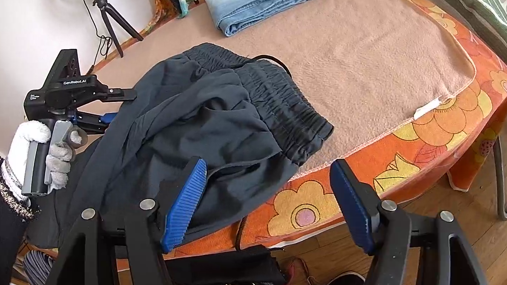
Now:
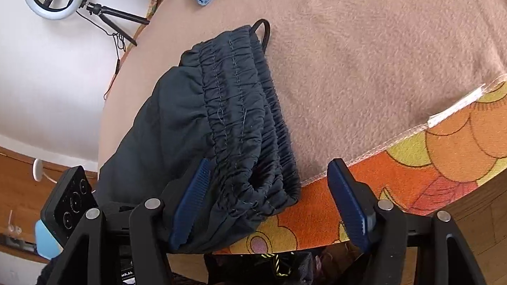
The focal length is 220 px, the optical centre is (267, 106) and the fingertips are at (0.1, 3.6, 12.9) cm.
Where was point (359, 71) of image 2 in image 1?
[371, 93]
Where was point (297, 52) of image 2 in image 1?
[328, 79]
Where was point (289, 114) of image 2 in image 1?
[325, 115]
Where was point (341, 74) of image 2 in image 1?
[359, 93]
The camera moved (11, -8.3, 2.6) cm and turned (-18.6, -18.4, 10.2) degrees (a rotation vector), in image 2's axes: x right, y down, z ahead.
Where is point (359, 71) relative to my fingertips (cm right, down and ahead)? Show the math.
Match in image 1: (371, 93)
Lens distortion: too large to triangulate
Estimated depth ≈ 13.7 cm
Right of the camera ≈ 6.2 cm
Down from the camera ≈ -2.3 cm
From the fingertips = (right, down, depth) - fingertips = (6.2, -2.3, 13.7) - (0.1, 3.6, 12.9) = (6.1, -5.9, 0.8) cm
Is that point where the fingertips would close? no
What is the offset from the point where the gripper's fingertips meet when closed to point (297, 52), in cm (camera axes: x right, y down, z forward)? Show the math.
Match in image 1: (328, 79)
Lens distortion: small
Corrected for the turn = (328, 79) rotated by (18.6, 18.4, -10.2) degrees = (413, -33)
Shift in x = 413 - 297 = 116 px
Pixels from centre = 413 - 267 = 146 px
Depth = (focal length · move right - pixels from centre · move ahead) / shift = (220 · 11 - 146 · 2.6) / 116 = (2420 - 379.6) / 116 = 2040.4 / 116 = 17.6 cm
Right of the camera ≈ 2.5 cm
Down from the camera ≈ -4.5 cm
From the fingertips = (right, down, depth) - fingertips = (2.5, -4.5, 17.6) - (0.1, 3.6, 12.9) = (2.4, -8.1, 4.7) cm
Is that point where the fingertips would close? no
